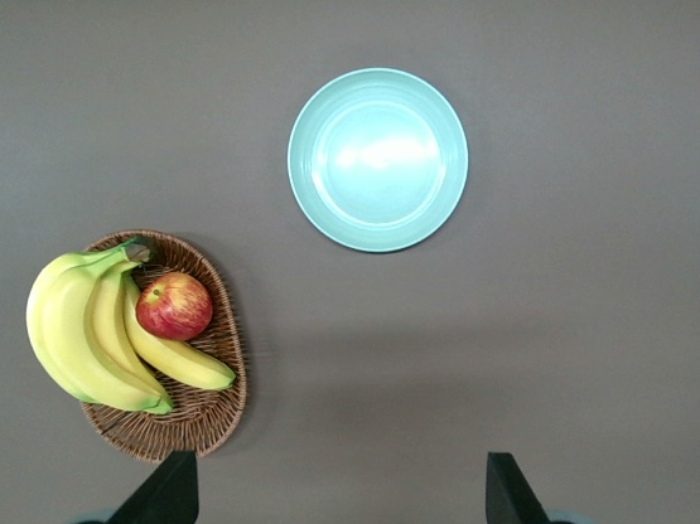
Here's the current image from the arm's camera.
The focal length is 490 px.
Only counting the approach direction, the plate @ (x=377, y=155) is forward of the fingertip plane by 0.403 metres.
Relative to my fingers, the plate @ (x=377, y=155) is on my right.
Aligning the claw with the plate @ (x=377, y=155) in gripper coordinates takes 0.013 metres to the right and 0.165 metres up.
